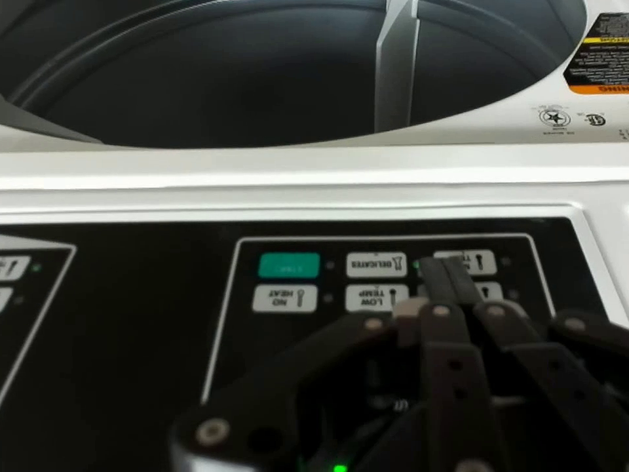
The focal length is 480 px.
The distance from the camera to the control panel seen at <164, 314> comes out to 18.0 centimetres.
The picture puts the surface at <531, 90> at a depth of 29.0 centimetres.
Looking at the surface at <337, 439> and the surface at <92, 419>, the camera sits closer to the surface at <337, 439>.
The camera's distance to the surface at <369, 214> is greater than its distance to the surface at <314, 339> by 9.2 centimetres.
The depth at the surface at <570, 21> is 40.9 centimetres.
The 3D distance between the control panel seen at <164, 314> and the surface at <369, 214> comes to 9.1 centimetres.
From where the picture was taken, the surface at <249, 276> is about 18.8 centimetres away.
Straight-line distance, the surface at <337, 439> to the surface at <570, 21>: 44.0 centimetres.
